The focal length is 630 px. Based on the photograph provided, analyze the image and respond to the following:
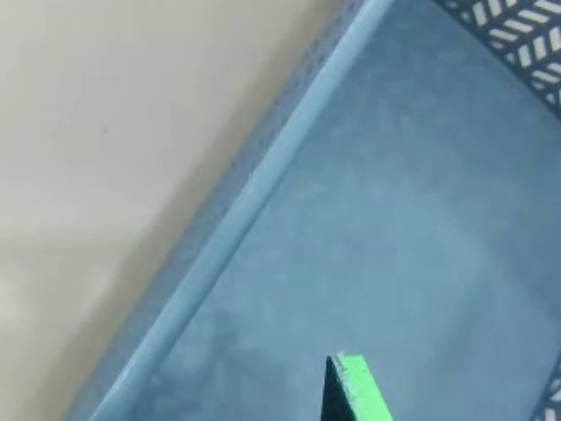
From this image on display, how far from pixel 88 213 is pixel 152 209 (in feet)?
0.085

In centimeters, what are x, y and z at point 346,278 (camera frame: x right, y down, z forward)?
(2.9, 2.9, 27.1)

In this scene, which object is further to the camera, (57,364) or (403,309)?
(403,309)

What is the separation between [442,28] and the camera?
310 mm

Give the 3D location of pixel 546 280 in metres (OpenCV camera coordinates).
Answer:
(0.143, 0.036, 0.314)

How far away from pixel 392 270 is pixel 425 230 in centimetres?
2.6

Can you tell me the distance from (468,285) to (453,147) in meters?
0.067

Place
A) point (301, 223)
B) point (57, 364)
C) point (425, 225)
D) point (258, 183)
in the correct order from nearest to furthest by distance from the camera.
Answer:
point (258, 183)
point (57, 364)
point (301, 223)
point (425, 225)

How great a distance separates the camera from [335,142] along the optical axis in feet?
0.912

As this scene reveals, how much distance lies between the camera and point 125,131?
0.250m

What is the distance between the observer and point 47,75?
0.241 meters

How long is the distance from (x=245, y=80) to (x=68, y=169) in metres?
0.087

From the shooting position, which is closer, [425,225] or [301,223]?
[301,223]

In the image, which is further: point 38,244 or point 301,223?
point 301,223

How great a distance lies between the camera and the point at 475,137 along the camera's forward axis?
30.7 cm

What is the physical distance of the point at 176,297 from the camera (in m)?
0.126

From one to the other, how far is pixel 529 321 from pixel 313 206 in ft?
0.444

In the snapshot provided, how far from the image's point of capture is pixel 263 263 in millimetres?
259

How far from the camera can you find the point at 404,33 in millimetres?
300

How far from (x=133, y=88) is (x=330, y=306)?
0.124 meters

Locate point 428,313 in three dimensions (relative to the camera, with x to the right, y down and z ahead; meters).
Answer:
(0.070, 0.047, 0.285)

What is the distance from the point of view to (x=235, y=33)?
273mm

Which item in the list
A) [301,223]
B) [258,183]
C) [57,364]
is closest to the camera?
[258,183]
